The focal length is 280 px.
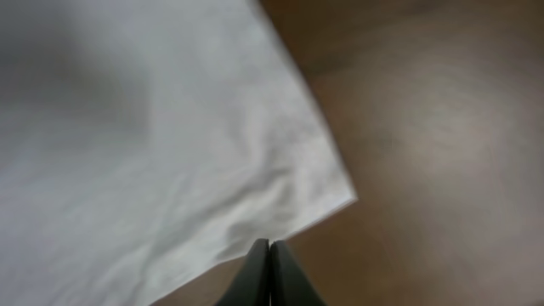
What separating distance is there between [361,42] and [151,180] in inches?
6.02

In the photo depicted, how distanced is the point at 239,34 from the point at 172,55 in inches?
1.48

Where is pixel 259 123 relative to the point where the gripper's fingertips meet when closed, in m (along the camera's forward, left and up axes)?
(0.072, 0.006, 0.052)

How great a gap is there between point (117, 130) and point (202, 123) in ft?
0.168

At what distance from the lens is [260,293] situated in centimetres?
5.9

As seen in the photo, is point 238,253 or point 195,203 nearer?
point 195,203

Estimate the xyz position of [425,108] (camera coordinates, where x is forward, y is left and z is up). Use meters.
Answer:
(0.167, -0.095, 0.027)

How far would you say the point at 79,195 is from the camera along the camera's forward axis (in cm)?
18.3

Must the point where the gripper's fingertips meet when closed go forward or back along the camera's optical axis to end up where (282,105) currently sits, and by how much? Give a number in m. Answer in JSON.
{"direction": "forward", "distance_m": 0.068}

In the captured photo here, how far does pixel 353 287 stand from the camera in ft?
0.767

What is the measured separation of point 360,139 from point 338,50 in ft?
0.187

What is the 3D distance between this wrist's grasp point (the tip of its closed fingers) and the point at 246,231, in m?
0.111

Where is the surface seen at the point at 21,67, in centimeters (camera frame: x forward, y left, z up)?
(14.7, 13.3, 4.5)

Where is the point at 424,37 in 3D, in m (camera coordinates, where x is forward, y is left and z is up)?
(0.150, -0.085, 0.063)

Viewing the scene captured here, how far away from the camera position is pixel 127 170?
6.94 inches

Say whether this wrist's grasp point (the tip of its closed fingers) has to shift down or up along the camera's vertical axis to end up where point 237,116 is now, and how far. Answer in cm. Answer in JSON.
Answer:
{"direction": "up", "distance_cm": 5.6}

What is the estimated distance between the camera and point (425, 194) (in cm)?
19.5

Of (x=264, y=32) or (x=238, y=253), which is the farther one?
(x=238, y=253)

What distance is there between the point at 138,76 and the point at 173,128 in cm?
3.5

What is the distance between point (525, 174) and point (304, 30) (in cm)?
18.6

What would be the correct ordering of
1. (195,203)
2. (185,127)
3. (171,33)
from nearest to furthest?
(171,33), (185,127), (195,203)

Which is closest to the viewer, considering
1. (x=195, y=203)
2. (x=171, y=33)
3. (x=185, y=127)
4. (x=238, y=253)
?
(x=171, y=33)

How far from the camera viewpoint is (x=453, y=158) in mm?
183

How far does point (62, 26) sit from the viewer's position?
13.9 centimetres

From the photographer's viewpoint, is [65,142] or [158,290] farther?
[158,290]

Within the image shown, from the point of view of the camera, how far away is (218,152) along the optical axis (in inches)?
6.85

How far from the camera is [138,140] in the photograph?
168mm
